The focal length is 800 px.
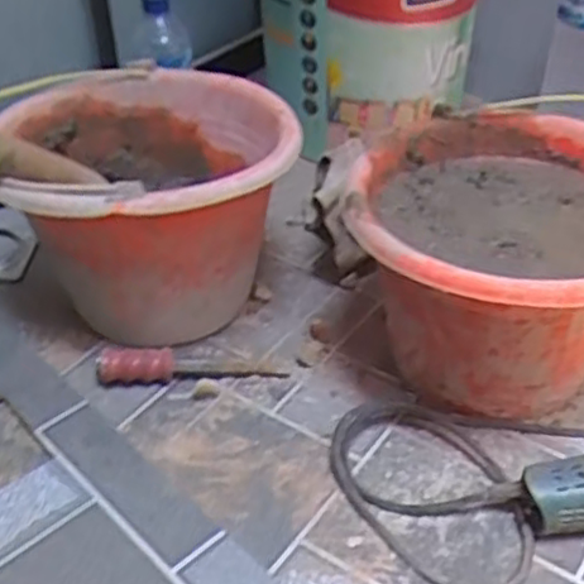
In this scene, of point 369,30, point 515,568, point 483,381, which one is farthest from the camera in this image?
point 369,30

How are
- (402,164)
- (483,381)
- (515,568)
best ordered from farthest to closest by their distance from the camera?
(402,164)
(483,381)
(515,568)

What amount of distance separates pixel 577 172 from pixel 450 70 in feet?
1.14

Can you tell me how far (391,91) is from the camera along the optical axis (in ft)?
3.40

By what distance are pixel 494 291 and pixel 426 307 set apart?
6.7 centimetres

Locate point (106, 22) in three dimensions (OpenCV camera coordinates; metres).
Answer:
(-0.243, -0.353, 1.085)

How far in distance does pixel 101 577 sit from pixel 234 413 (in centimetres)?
19.8

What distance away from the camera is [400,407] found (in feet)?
2.37

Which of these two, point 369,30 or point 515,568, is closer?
point 515,568

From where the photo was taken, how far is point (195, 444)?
0.71 m

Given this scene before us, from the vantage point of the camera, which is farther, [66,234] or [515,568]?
[66,234]

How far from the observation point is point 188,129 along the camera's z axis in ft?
2.91

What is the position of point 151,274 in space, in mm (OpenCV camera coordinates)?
(-130, -15, 740)

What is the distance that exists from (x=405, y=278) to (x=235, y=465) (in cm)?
22.8

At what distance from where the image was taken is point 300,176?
1.10 metres

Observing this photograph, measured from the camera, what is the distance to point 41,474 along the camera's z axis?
671 mm

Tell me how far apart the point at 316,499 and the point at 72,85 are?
0.51 metres

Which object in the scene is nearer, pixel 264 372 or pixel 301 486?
pixel 301 486

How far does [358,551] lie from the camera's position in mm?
616

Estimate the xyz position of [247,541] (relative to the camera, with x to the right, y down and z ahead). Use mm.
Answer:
(-36, 198, 617)

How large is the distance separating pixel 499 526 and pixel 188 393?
12.11 inches

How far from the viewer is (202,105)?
0.87 m

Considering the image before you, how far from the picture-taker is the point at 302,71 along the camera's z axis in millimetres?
1020
